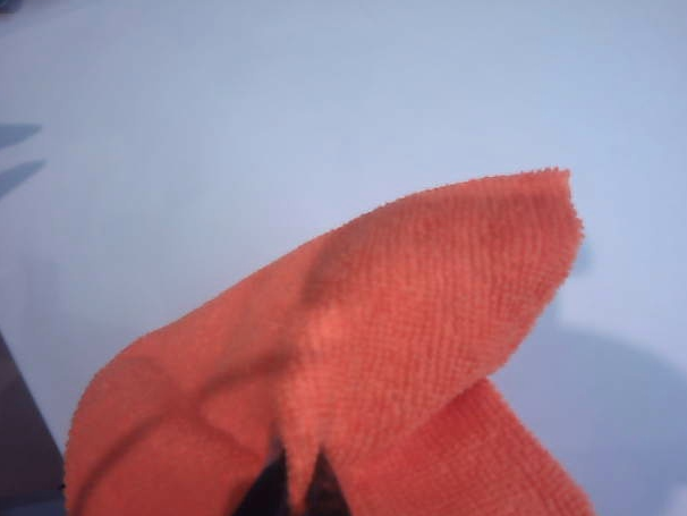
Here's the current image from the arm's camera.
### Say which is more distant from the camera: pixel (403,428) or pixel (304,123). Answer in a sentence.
In this photo, of pixel (403,428) and pixel (304,123), the more distant one is pixel (304,123).

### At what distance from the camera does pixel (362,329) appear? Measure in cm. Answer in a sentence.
From the viewpoint of this photo, pixel (362,329) is 11.0 cm away.

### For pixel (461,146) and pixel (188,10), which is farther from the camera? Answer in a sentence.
Of the two, pixel (461,146) and pixel (188,10), the farther is pixel (188,10).

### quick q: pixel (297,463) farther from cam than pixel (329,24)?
no

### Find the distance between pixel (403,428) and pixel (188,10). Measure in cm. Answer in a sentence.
The Euclidean distance from pixel (403,428) to pixel (188,10) measures 32.6 cm.

